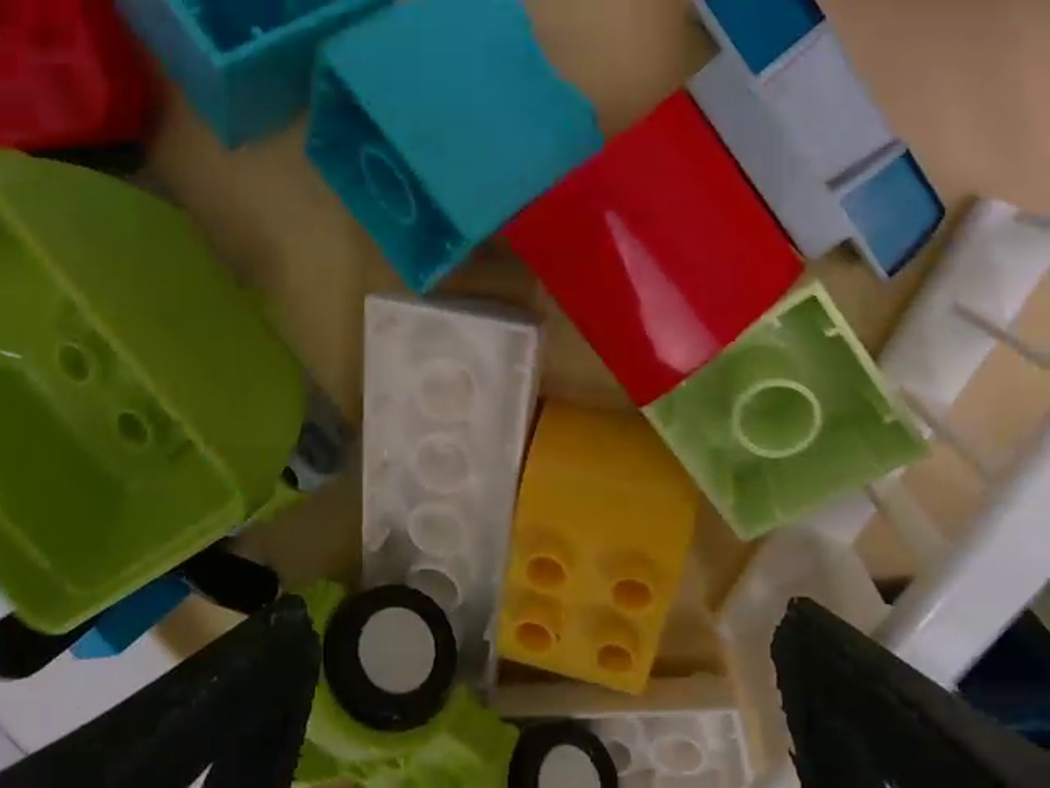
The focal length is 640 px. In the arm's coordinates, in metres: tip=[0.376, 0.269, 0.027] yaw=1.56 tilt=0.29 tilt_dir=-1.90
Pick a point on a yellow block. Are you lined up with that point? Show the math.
Yellow block: at (601, 542)
Spot straight below the gripper: (581, 537)
Offset right in the image ≈ 0.003 m
Offset up in the image ≈ -0.001 m
Image right, in the arm's axes = (cos(yaw), sin(yaw)) = (cos(1.56), sin(1.56)) = (0.011, 1.000)
Image up, in the arm's axes = (-sin(yaw), cos(yaw)) = (-1.000, 0.011)
Move = offset right · image right + offset up · image up = 0.003 · (0.011, 1.000) + (-0.001) · (-1.000, 0.011) = (0.001, 0.003) m
New position = tip + move = (0.376, 0.269) + (0.001, 0.003) = (0.377, 0.272) m
Length of the move = √(0.001² + 0.003²) = 0.003 m
Lined up (within 0.02 m)? 0.003 < 0.02, so yes
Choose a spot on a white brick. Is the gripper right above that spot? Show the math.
White brick: at (443, 444)
Spot straight below the gripper: (581, 537)
Offset right in the image ≈ -0.028 m
Offset up in the image ≈ 0.014 m
Image right, in the arm's axes = (cos(yaw), sin(yaw)) = (cos(1.56), sin(1.56)) = (0.011, 1.000)
Image up, in the arm's axes = (-sin(yaw), cos(yaw)) = (-1.000, 0.011)
Move = offset right · image right + offset up · image up = -0.028 · (0.011, 1.000) + 0.014 · (-1.000, 0.011) = (-0.014, -0.028) m
New position = tip + move = (0.376, 0.269) + (-0.014, -0.028) = (0.362, 0.241) m
Length of the move = √((-0.014)² + (-0.028)²) = 0.031 m
Lined up (within 0.02 m)? 0.031 ≥ 0.02, so no
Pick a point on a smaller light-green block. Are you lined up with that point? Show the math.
Smaller light-green block: at (788, 409)
Spot straight below the gripper: (581, 537)
Offset right in the image ≈ 0.033 m
Offset up in the image ≈ 0.028 m
Image right, in the arm's axes = (cos(yaw), sin(yaw)) = (cos(1.56), sin(1.56)) = (0.011, 1.000)
Image up, in the arm's axes = (-sin(yaw), cos(yaw)) = (-1.000, 0.011)
Move = offset right · image right + offset up · image up = 0.033 · (0.011, 1.000) + 0.028 · (-1.000, 0.011) = (-0.028, 0.033) m
New position = tip + move = (0.376, 0.269) + (-0.028, 0.033) = (0.348, 0.302) m
Length of the move = √((-0.028)² + 0.033²) = 0.043 m
Lined up (within 0.02 m)? 0.043 ≥ 0.02, so no
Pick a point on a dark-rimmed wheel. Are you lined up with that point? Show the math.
Dark-rimmed wheel: at (388, 657)
Spot straight below the gripper: (581, 537)
Offset right in the image ≈ -0.037 m
Offset up in the image ≈ -0.027 m
Image right, in the arm's axes = (cos(yaw), sin(yaw)) = (cos(1.56), sin(1.56)) = (0.011, 1.000)
Image up, in the arm's axes = (-sin(yaw), cos(yaw)) = (-1.000, 0.011)
Move = offset right · image right + offset up · image up = -0.037 · (0.011, 1.000) + (-0.027) · (-1.000, 0.011) = (0.027, -0.037) m
New position = tip + move = (0.376, 0.269) + (0.027, -0.037) = (0.403, 0.232) m
Length of the move = √(0.027² + (-0.037)²) = 0.046 m
Lined up (within 0.02 m)? 0.046 ≥ 0.02, so no
